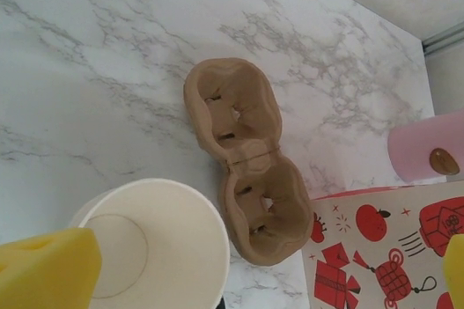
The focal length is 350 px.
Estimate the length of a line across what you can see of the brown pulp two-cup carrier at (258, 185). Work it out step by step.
Actual size ≈ 21.3 cm
Edge pixels: (216, 59), (283, 259)
Apparent size = √((283 - 216)² + (259 - 59)²) = 211 px
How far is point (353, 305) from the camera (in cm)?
37.4
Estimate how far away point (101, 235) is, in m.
0.260
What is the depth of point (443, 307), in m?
0.297
